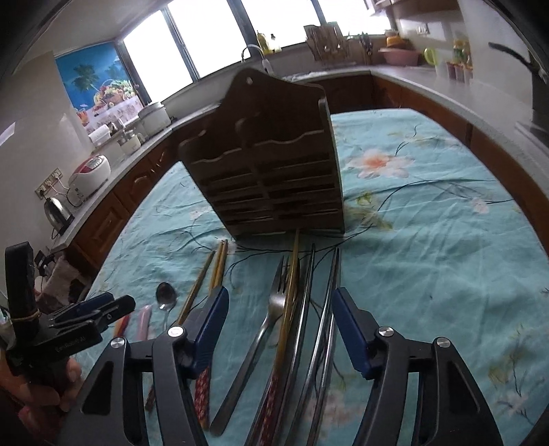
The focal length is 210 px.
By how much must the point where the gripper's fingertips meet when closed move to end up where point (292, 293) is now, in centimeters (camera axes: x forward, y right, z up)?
(5.8, 1.1, -1.7)

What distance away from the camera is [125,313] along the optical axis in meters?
0.160

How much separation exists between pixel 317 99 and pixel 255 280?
0.200 m

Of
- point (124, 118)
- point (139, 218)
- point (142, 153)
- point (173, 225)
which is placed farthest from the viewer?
point (124, 118)

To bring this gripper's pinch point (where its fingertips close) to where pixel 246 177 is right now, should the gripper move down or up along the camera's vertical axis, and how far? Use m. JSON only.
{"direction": "up", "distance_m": 0.092}

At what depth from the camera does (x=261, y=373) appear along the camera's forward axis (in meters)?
0.150

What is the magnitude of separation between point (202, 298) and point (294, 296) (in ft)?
0.358

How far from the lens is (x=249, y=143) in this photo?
0.559ft

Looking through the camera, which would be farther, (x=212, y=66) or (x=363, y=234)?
(x=212, y=66)

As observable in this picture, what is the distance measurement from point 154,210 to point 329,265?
16.81 inches

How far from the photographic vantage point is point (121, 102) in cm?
137.4

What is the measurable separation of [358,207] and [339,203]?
55 mm

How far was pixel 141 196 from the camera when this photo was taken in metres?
1.076

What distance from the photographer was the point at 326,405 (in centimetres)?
11.8

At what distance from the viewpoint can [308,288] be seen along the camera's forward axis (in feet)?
0.634

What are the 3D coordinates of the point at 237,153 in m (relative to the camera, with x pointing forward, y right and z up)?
(0.178, -0.038, 0.073)

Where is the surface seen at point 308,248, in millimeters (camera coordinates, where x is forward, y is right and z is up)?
(227, 32, -15)

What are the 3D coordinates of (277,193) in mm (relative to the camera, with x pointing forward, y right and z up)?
(207, -1, 41)

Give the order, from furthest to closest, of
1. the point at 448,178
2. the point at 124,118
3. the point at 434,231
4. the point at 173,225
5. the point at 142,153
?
the point at 124,118, the point at 142,153, the point at 173,225, the point at 448,178, the point at 434,231

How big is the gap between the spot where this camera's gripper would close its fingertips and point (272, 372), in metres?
0.078

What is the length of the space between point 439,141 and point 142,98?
2.651 metres

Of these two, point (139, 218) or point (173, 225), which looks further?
point (139, 218)

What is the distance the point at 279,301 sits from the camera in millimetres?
193

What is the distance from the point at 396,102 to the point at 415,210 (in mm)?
869

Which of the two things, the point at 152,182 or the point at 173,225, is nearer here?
the point at 173,225

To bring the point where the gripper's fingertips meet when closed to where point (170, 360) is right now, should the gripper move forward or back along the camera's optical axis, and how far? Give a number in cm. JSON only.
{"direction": "back", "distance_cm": 7.3}

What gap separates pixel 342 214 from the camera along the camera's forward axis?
21.4 cm
